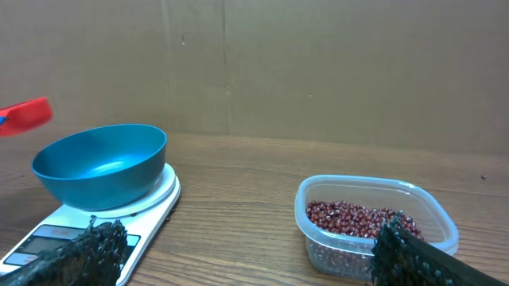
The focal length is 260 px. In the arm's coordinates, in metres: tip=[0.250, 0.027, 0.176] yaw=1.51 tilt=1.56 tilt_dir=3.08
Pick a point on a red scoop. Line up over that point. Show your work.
Red scoop: at (25, 115)
Where the gripper would land: below the picture
Gap right in the picture ≈ -0.254 m
Gap up in the picture ≈ 0.197 m
Picture right, in the arm's axes = (cos(yaw), sin(yaw)) = (cos(1.51), sin(1.51)) = (0.061, 0.998)
Picture up, in the arm's axes = (-sin(yaw), cos(yaw)) = (-0.998, 0.061)
Move = gap right × picture right + gap up × picture up = -0.254 × (0.061, 0.998) + 0.197 × (-0.998, 0.061) = (-0.212, -0.241) m
Goal = tip + move = (0.250, 0.027) + (-0.212, -0.241) = (0.038, -0.214) m
Length of the move = √((-0.212)² + (-0.241)²) = 0.321 m
Lined up to begin with (within 0.02 m)? 0.321 ≥ 0.02, so no
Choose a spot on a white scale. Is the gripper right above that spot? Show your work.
White scale: at (141, 215)
Where the gripper would land: below the picture
Gap right in the picture ≈ -0.149 m
Gap up in the picture ≈ 0.198 m
Picture right, in the arm's axes = (cos(yaw), sin(yaw)) = (cos(1.51), sin(1.51)) = (0.061, 0.998)
Picture up, in the arm's axes = (-sin(yaw), cos(yaw)) = (-0.998, 0.061)
Move = gap right × picture right + gap up × picture up = -0.149 × (0.061, 0.998) + 0.198 × (-0.998, 0.061) = (-0.207, -0.137) m
Goal = tip + move = (0.250, 0.027) + (-0.207, -0.137) = (0.043, -0.110) m
Length of the move = √((-0.207)² + (-0.137)²) = 0.248 m
Lined up (within 0.02 m)? 0.248 ≥ 0.02, so no
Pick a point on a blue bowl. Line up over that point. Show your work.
Blue bowl: at (73, 169)
Where the gripper would land: below the picture
Gap right in the picture ≈ -0.271 m
Gap up in the picture ≈ 0.257 m
Picture right, in the arm's axes = (cos(yaw), sin(yaw)) = (cos(1.51), sin(1.51)) = (0.061, 0.998)
Picture up, in the arm's axes = (-sin(yaw), cos(yaw)) = (-0.998, 0.061)
Move = gap right × picture right + gap up × picture up = -0.271 × (0.061, 0.998) + 0.257 × (-0.998, 0.061) = (-0.273, -0.255) m
Goal = tip + move = (0.250, 0.027) + (-0.273, -0.255) = (-0.023, -0.228) m
Length of the move = √((-0.273)² + (-0.255)²) = 0.374 m
Lined up to begin with (within 0.02 m)? 0.374 ≥ 0.02, so no
